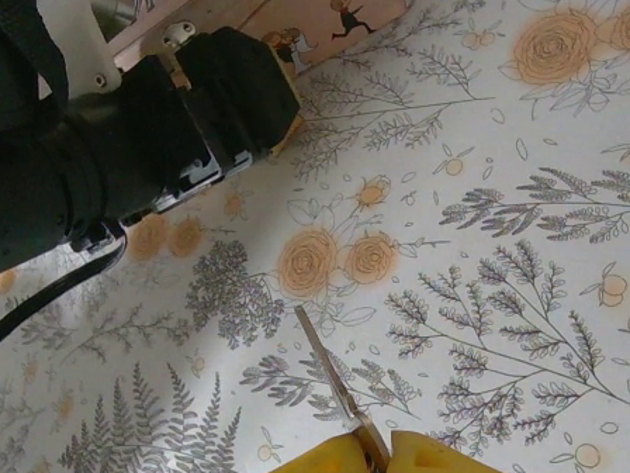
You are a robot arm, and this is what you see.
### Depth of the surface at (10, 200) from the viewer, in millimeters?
Estimated at 199 mm.

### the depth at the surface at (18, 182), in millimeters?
203 mm, roughly.

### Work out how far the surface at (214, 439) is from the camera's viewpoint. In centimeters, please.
It's roughly 30.9 cm from the lens.

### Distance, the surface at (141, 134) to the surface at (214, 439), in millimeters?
I'd say 169 mm.

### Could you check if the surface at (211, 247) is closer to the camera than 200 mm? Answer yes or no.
No

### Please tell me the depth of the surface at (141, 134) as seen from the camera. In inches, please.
I'd estimate 10.2 in.

